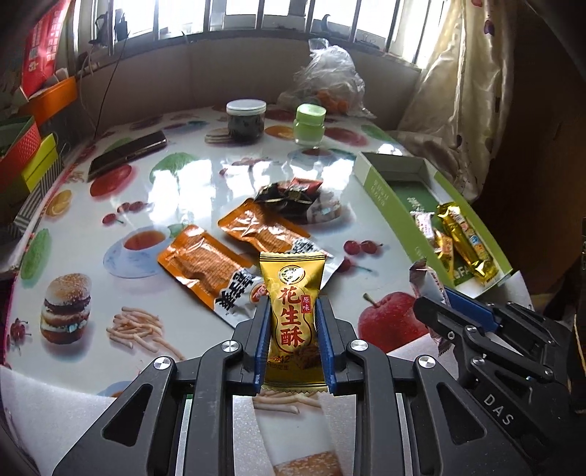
- The point at 379,369 further away than the point at 274,412?
- No.
- Depth check: is the point at 146,363 in front of the point at 159,296 from the camera's point of view?
- Yes.
- The point at 457,245 — depth in cm?
- Roughly 23.4 centimetres.
